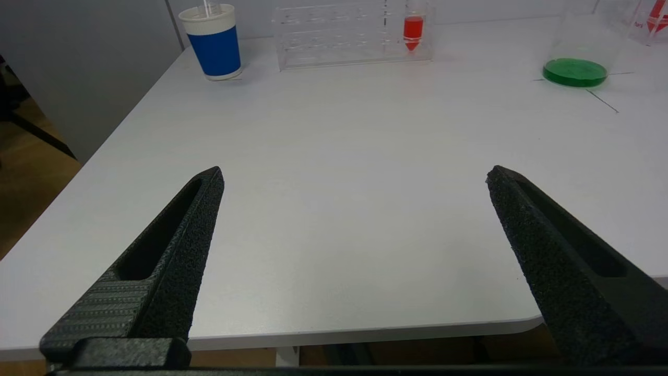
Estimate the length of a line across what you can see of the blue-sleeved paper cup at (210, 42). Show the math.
True span ≈ 6.6 cm
Opposite edges: (191, 45), (237, 39)
Apparent span = sqrt((237 - 191)^2 + (45 - 39)^2) = 46 px
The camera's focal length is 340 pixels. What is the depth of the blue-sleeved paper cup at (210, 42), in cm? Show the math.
Distance = focal length * true span / apparent span = 340 * 6.6 / 46 = 48.8 cm
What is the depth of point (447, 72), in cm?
49.0
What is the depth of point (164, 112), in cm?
45.6
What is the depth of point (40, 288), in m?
0.255
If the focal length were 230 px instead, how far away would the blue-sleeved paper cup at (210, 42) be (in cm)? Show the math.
Distance = focal length * true span / apparent span = 230 * 6.6 / 46 = 33.0 cm
